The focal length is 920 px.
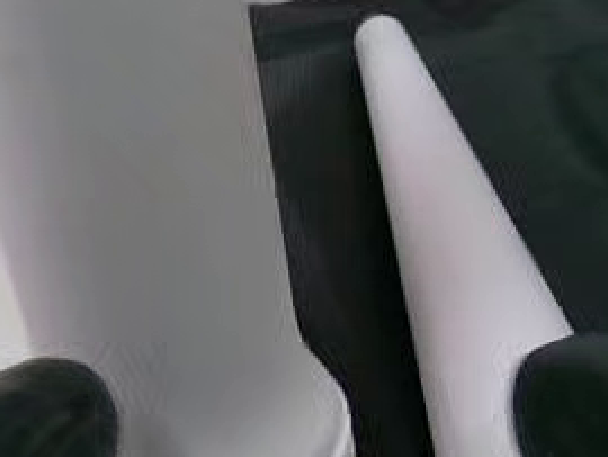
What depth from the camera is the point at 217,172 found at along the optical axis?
10.2cm

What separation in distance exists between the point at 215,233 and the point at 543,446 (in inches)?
1.66

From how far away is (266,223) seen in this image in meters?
0.111

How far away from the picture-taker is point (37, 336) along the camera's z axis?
0.364ft

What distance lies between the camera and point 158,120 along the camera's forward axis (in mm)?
96

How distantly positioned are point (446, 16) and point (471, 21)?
0.013 m

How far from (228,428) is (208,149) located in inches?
1.41

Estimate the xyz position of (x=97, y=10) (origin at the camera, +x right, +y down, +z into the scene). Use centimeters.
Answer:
(-2.1, -2.2, 9.1)

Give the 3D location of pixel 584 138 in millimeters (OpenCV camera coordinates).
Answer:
(92, -29, 307)

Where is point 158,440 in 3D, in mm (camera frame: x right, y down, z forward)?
(-18, 26, 110)

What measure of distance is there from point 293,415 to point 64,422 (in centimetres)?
4.2

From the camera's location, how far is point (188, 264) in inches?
4.07

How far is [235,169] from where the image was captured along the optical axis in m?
0.103

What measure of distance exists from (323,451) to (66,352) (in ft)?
0.122

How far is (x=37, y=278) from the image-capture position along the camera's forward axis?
105 mm

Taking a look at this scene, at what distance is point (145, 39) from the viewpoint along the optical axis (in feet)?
0.306

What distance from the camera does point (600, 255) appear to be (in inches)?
9.25
